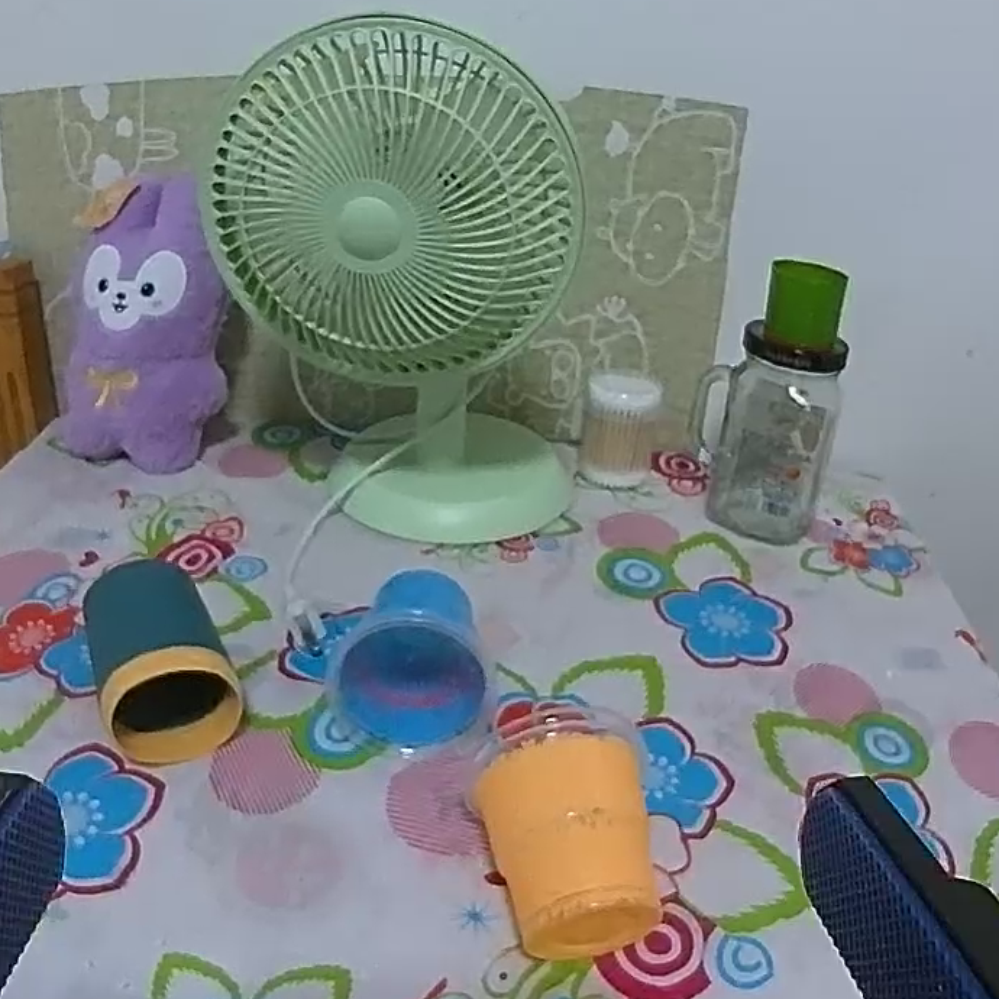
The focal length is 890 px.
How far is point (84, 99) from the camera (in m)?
0.62
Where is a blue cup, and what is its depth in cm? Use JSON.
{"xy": [409, 672], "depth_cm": 43.8}
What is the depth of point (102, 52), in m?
0.60
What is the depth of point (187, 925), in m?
0.32
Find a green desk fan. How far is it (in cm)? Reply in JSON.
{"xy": [393, 188], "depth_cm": 43.0}
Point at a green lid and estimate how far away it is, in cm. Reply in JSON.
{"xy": [802, 293], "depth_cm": 51.7}
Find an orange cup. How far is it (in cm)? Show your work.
Pixel: (562, 802)
Edge pixels: (489, 842), (645, 820)
Size in the image = √((645 - 489)² + (842 - 820)²) = 158 px
Real size ≈ 5.9 cm
Distance = focal length · real size / size in the image = 890 · 5.9 / 158 = 33.2 cm
